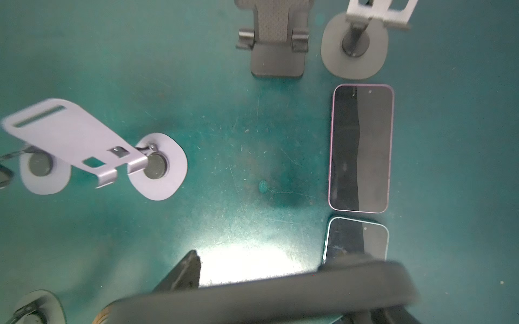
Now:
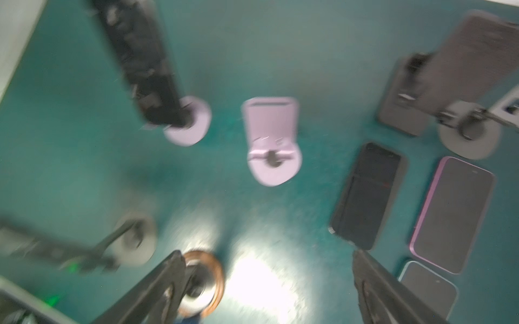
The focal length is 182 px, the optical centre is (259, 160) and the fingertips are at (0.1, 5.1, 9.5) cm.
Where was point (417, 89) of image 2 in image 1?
[250, 18]
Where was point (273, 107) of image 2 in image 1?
[49, 116]
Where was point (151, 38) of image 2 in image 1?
out of view
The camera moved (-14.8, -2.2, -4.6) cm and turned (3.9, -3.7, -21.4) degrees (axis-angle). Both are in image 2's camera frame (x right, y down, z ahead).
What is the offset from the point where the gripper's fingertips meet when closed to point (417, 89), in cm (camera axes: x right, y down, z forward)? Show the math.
Same point in image 1: (250, 18)
Lens distortion: small
Without the rotation = (250, 18) rotated by (-3.9, 3.7, 21.4) degrees = (310, 44)
Shift in x = 310 - 417 = -107 px
Pixels from centre = 310 - 259 = 51 px
Depth = (focal length * move right - pixels from centre * move ahead) / shift = (182 * (-14.8) - 51 * (-4.6)) / (-107) = (-2693.6 - (-234.6)) / (-107) = -2459 / (-107) = 23.0 cm
Right of the camera ≈ 20.0 cm
Down from the camera ≈ -8.5 cm
From the fingertips = (right, down, depth) - fingertips = (20.0, -8.5, 23.0) - (0.1, 5.1, 9.5) = (19.9, -13.6, 13.5) cm
Between the fingers? no
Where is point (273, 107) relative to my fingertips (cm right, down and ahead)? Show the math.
Same point in image 1: (49, 116)
Lens distortion: small
Without the rotation = (49, 116) rotated by (-3.9, 3.7, 21.4) degrees = (104, 66)
Shift in x = 104 - 273 = -169 px
Pixels from centre = 104 - 259 = -155 px
Depth = (focal length * move right - pixels from centre * move ahead) / shift = (182 * (-14.8) - (-155) * (-4.6)) / (-169) = (-2693.6 - 713) / (-169) = -3406.6 / (-169) = 20.2 cm
Right of the camera ≈ 1.5 cm
Down from the camera ≈ -5.5 cm
From the fingertips = (right, down, depth) - fingertips = (1.5, -5.5, 20.2) - (0.1, 5.1, 9.5) = (1.4, -10.6, 10.7) cm
Between the fingers? no
